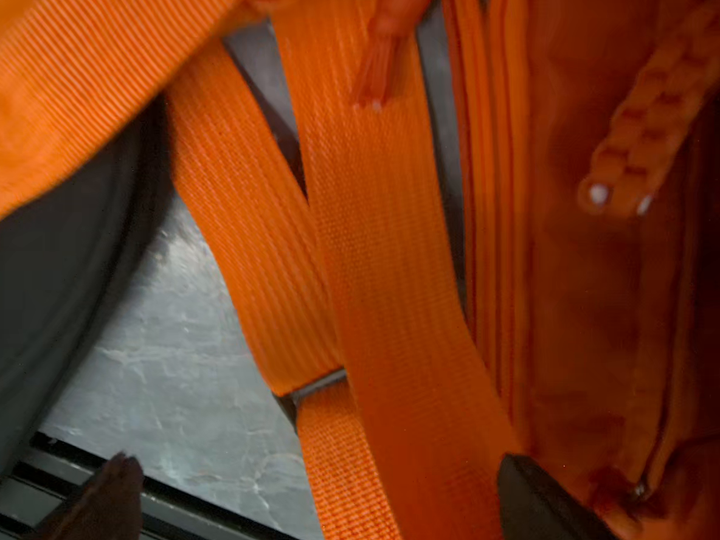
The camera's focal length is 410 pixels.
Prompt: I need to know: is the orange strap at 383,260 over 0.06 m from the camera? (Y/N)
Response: Y

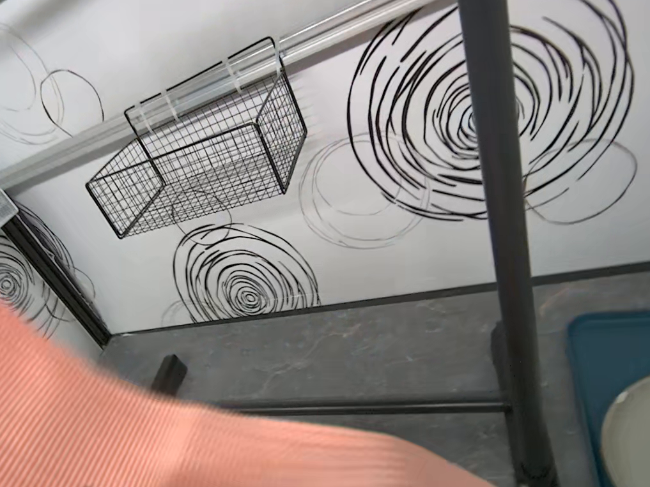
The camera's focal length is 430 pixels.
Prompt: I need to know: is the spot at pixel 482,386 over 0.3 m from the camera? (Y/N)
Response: Y

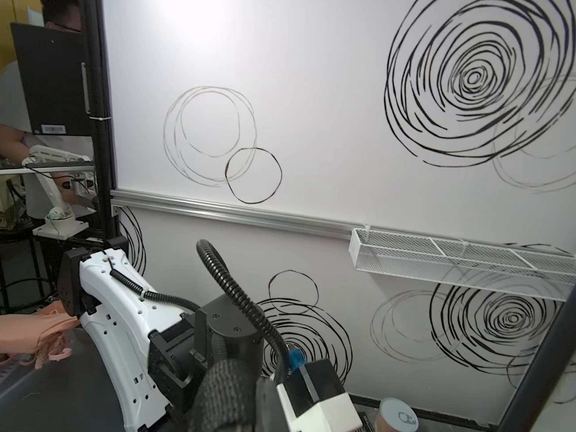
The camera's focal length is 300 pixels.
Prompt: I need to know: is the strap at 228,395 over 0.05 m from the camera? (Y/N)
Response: Y

